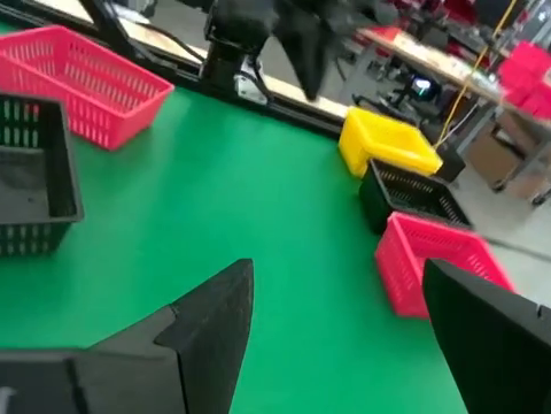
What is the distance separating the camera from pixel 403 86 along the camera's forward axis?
367.5cm

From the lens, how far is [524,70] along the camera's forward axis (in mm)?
2339

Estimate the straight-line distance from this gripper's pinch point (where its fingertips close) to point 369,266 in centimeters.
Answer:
34.7

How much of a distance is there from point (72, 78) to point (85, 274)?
28.5 centimetres

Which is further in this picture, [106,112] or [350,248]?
[350,248]

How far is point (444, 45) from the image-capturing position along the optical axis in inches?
116.03

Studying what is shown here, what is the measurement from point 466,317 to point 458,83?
2.56 m

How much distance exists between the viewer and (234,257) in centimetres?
36.7

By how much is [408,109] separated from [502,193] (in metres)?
1.16

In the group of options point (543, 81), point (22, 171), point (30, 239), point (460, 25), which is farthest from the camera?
point (460, 25)

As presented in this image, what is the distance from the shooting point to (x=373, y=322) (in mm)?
375

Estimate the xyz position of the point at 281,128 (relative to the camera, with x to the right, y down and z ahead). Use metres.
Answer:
(0.012, -0.128, 0.609)

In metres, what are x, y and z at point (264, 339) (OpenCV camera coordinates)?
(-0.009, 0.112, 0.314)

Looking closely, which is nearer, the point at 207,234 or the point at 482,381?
the point at 482,381

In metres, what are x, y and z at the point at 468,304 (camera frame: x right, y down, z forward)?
(0.042, 0.021, 0.078)

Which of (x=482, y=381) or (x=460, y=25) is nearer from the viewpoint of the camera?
(x=482, y=381)

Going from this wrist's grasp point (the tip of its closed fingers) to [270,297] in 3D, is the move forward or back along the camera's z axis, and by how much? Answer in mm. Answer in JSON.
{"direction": "forward", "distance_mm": 240}

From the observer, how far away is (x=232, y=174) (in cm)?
46.5

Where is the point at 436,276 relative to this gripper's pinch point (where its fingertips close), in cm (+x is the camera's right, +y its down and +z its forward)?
(2.3, -0.1, -1.5)

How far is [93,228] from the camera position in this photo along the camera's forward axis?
32.8 centimetres

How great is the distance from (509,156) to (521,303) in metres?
3.70

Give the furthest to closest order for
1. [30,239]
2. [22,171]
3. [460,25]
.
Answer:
1. [460,25]
2. [22,171]
3. [30,239]

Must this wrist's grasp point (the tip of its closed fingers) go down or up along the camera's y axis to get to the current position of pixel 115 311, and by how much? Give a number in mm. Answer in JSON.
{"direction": "down", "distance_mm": 58}

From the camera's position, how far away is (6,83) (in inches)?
14.89

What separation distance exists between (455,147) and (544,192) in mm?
1058

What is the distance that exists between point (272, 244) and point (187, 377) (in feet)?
1.12

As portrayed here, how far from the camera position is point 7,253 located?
0.901ft
